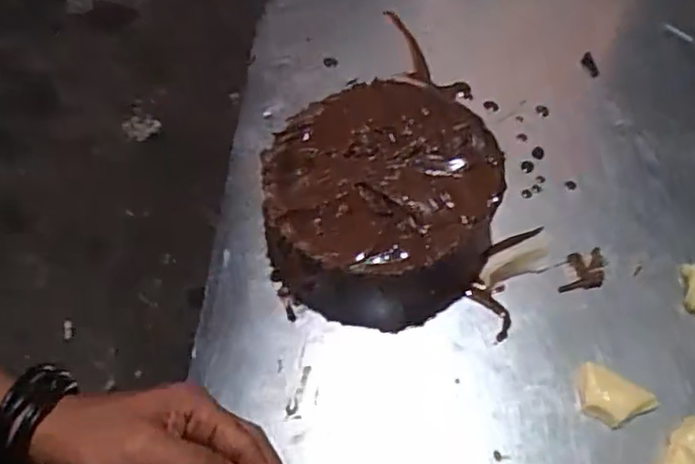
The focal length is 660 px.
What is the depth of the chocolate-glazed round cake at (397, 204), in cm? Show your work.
Endpoints: (383, 78), (383, 332)
True size ≈ 20.4 cm
Size in the image = 332 - 78 = 254 px
Depth = focal length · true size / size in the image = 660 · 20.4 / 254 = 53.0 cm
